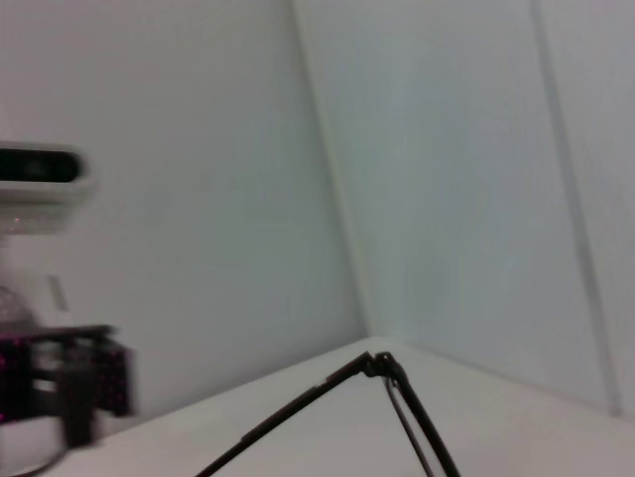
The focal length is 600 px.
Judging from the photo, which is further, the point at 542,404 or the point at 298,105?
the point at 298,105

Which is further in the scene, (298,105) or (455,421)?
(298,105)

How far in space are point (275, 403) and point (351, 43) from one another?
442mm

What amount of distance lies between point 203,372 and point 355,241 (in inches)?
10.80

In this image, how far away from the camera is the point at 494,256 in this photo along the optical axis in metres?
0.58

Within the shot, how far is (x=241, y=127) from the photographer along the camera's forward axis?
781mm

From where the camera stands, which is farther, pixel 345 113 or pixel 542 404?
pixel 345 113

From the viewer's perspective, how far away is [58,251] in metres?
0.68

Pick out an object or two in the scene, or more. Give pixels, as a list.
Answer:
- glasses (381, 366)

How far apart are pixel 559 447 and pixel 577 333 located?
0.325ft

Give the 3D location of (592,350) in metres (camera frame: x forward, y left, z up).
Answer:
(0.509, -0.225, -0.092)

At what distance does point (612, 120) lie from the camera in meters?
0.46

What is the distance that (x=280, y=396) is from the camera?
2.369ft

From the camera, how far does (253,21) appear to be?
79.3 centimetres

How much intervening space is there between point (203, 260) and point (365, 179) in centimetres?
23.3

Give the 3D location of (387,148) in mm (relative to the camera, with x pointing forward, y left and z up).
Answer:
(719, -76, 110)

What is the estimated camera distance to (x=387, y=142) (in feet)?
2.35

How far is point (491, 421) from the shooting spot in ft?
1.75
